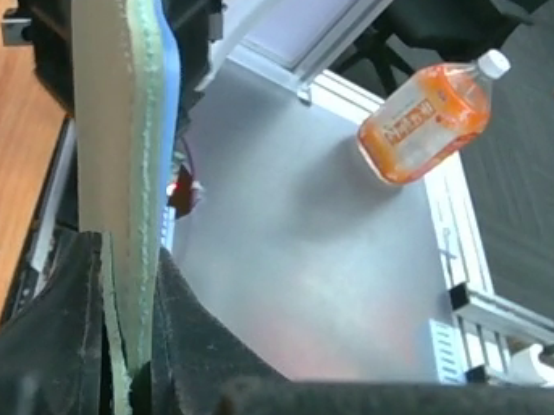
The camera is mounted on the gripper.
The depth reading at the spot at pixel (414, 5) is 2.361 m.
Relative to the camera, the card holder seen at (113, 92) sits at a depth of 0.101 m.
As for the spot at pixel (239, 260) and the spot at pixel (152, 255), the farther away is the spot at pixel (239, 260).
